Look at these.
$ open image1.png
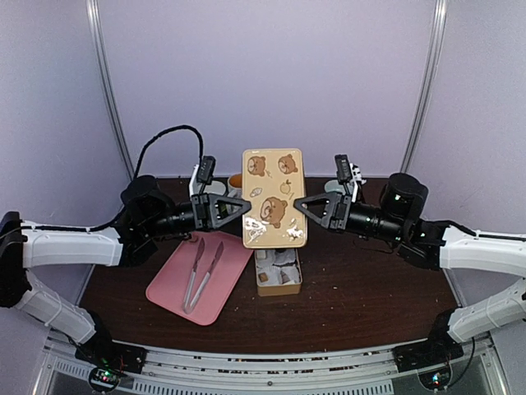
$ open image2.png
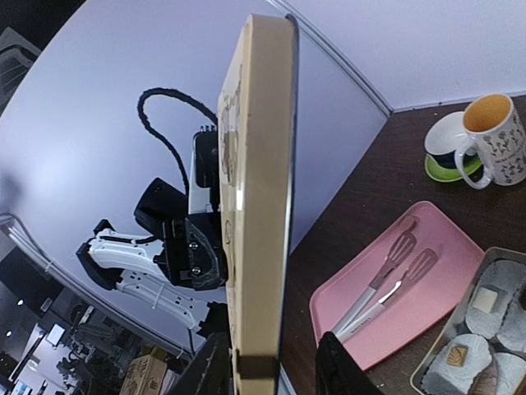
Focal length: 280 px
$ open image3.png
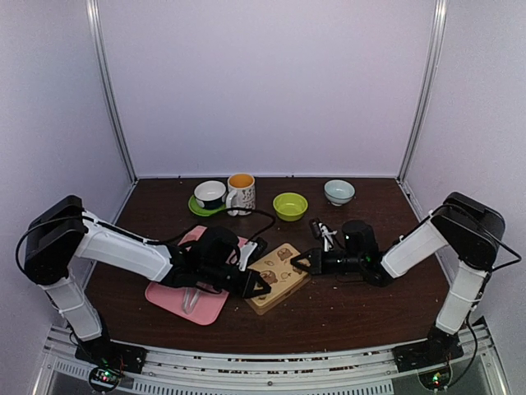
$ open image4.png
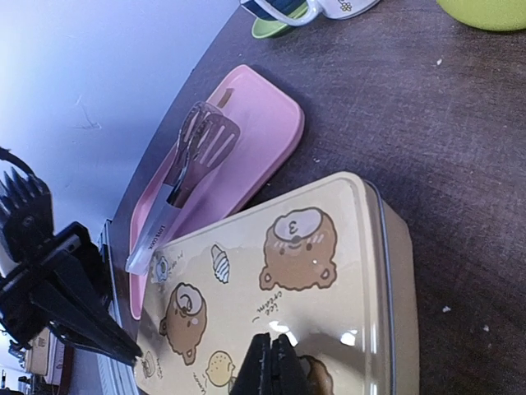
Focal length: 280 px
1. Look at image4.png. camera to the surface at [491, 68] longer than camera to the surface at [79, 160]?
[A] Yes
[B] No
B
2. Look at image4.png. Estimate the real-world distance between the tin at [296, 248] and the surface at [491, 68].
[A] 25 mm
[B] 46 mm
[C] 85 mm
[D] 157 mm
D
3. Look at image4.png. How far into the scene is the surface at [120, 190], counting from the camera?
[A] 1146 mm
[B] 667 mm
B
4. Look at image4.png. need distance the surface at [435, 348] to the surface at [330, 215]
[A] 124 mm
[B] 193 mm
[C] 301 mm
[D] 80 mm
D
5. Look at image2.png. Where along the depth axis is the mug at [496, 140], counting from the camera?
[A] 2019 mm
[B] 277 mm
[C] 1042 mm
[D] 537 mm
B
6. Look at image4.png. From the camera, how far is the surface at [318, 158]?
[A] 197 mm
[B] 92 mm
A
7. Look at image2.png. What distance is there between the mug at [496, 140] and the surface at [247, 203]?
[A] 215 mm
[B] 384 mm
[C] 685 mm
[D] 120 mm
B
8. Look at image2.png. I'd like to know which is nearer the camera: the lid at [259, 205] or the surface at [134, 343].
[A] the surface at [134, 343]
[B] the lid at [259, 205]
B
